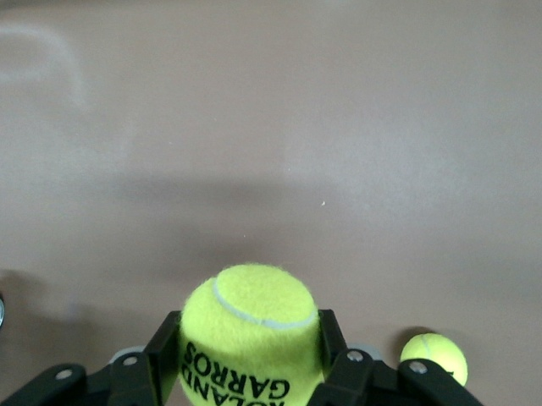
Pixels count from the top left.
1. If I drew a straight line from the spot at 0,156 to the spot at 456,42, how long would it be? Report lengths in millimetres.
604
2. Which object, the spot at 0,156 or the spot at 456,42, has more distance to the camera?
spot at 0,156
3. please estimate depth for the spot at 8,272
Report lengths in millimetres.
457
